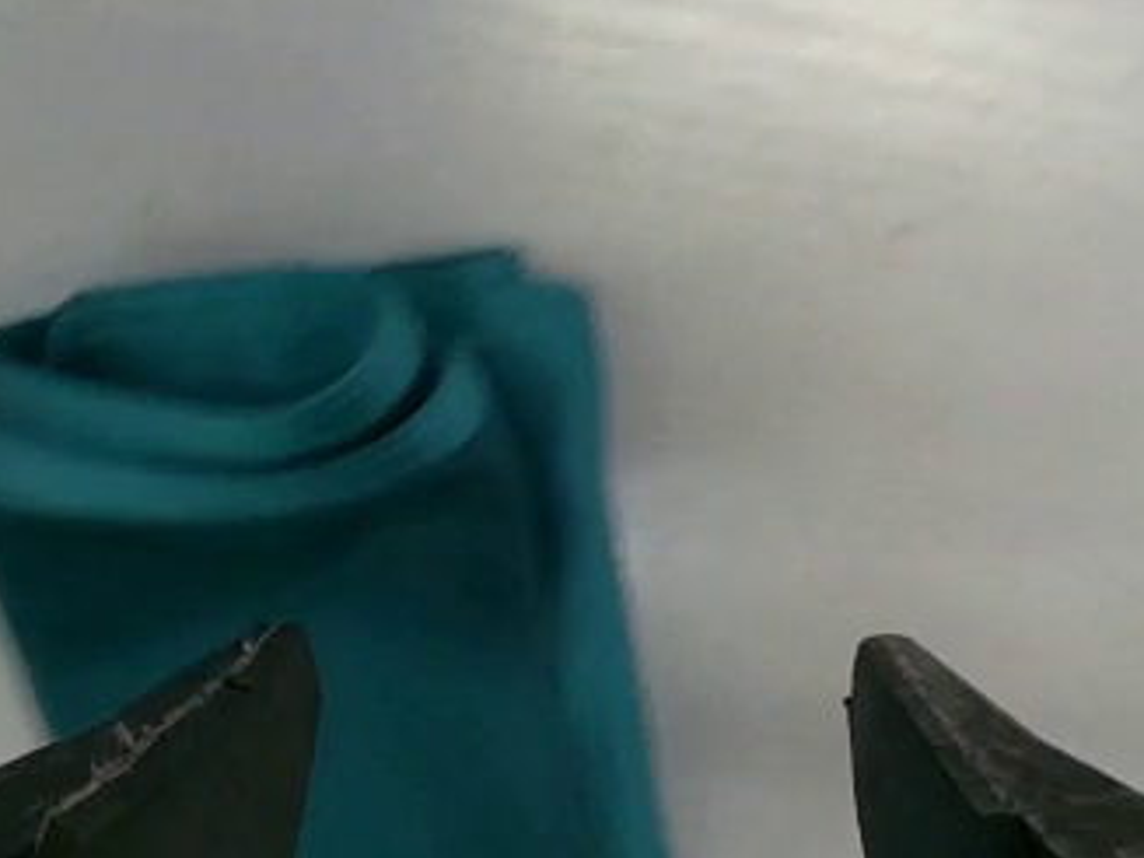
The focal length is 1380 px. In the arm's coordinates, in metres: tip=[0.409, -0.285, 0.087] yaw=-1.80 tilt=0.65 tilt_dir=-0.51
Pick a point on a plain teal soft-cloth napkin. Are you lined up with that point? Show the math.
Plain teal soft-cloth napkin: at (351, 453)
Where the gripper would land if lowered vertically: (518, 533)
Error right in the picture ≈ -0.023 m
Error up in the picture ≈ 0.013 m
Picture right, in the arm's axes = (cos(yaw), sin(yaw)) = (cos(-1.80), sin(-1.80)) = (-0.227, -0.974)
Picture up, in the arm's axes = (-sin(yaw), cos(yaw)) = (0.974, -0.227)
Move = error right × picture right + error up × picture up = -0.023 × (-0.227, -0.974) + 0.013 × (0.974, -0.227) = (0.018, 0.019) m
New position = tip + move = (0.409, -0.285) + (0.018, 0.019) = (0.427, -0.266) m
Distance to move = √(0.018² + 0.019²) = 0.026 m
Lined up (within 0.02 m)? 0.026 ≥ 0.02, so no
